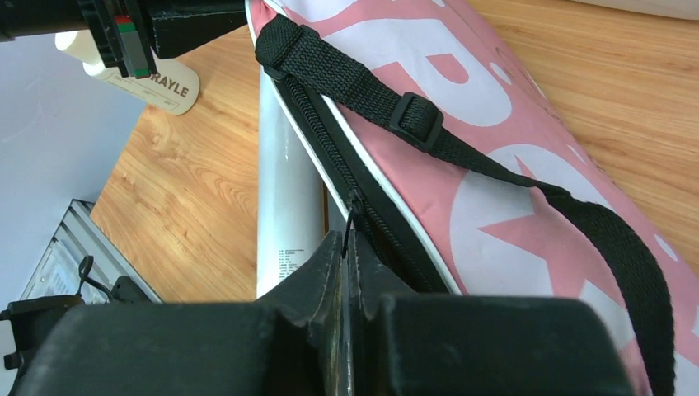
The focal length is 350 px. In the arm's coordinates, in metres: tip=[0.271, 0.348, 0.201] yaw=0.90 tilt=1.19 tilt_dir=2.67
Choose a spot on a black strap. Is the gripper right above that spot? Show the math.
Black strap: at (294, 54)
Going straight down, the gripper lands at: (434, 266)
Error right in the image ≈ -0.002 m
Error up in the image ≈ 0.074 m
Image right, in the arm's axes = (cos(yaw), sin(yaw)) = (cos(0.90), sin(0.90)) = (0.622, 0.783)
Image up, in the arm's axes = (-sin(yaw), cos(yaw)) = (-0.783, 0.622)
Move = error right × image right + error up × image up = -0.002 × (0.622, 0.783) + 0.074 × (-0.783, 0.622) = (-0.059, 0.044) m
New position = tip + move = (0.271, 0.348) + (-0.059, 0.044) = (0.212, 0.392) m
Distance to move = √((-0.059)² + 0.044²) = 0.074 m
Lined up (within 0.02 m)? 0.074 ≥ 0.02, so no
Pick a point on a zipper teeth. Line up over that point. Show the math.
Zipper teeth: at (294, 87)
Going straight down, the gripper lands at: (434, 266)
Error right in the image ≈ -0.006 m
Error up in the image ≈ 0.062 m
Image right, in the arm's axes = (cos(yaw), sin(yaw)) = (cos(0.90), sin(0.90)) = (0.622, 0.783)
Image up, in the arm's axes = (-sin(yaw), cos(yaw)) = (-0.783, 0.622)
Move = error right × image right + error up × image up = -0.006 × (0.622, 0.783) + 0.062 × (-0.783, 0.622) = (-0.052, 0.034) m
New position = tip + move = (0.271, 0.348) + (-0.052, 0.034) = (0.219, 0.382) m
Distance to move = √((-0.052)² + 0.034²) = 0.062 m
Already lined up (within 0.02 m)? 0.062 ≥ 0.02, so no
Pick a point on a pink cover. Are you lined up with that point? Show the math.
Pink cover: at (513, 249)
Going straight down, the gripper lands at: (434, 266)
Error right in the image ≈ 0.068 m
Error up in the image ≈ -0.006 m (measured in the arm's xy plane; from this camera angle, the point appears above the landing spot)
Image right, in the arm's axes = (cos(yaw), sin(yaw)) = (cos(0.90), sin(0.90)) = (0.622, 0.783)
Image up, in the arm's axes = (-sin(yaw), cos(yaw)) = (-0.783, 0.622)
Move = error right × image right + error up × image up = 0.068 × (0.622, 0.783) + (-0.006) × (-0.783, 0.622) = (0.047, 0.050) m
New position = tip + move = (0.271, 0.348) + (0.047, 0.050) = (0.318, 0.398) m
Distance to move = √(0.047² + 0.050²) = 0.069 m
Lined up (within 0.02 m)? 0.069 ≥ 0.02, so no
